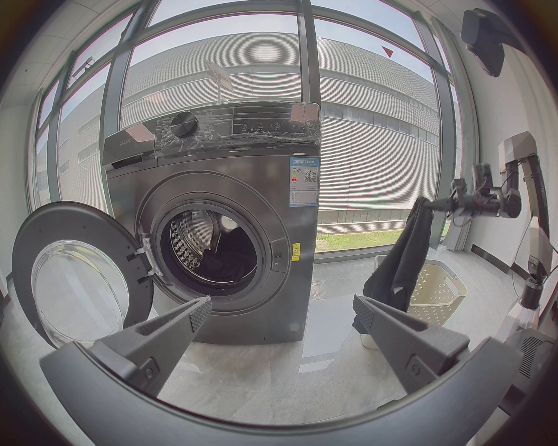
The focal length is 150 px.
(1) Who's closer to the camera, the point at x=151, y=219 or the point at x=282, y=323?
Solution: point at x=151, y=219
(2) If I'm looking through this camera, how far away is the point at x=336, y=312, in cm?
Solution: 69.3
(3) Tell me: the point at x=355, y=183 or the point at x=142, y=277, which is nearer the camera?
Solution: point at x=142, y=277
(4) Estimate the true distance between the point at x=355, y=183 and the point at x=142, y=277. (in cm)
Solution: 120.8
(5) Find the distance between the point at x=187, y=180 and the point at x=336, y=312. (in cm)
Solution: 85.6
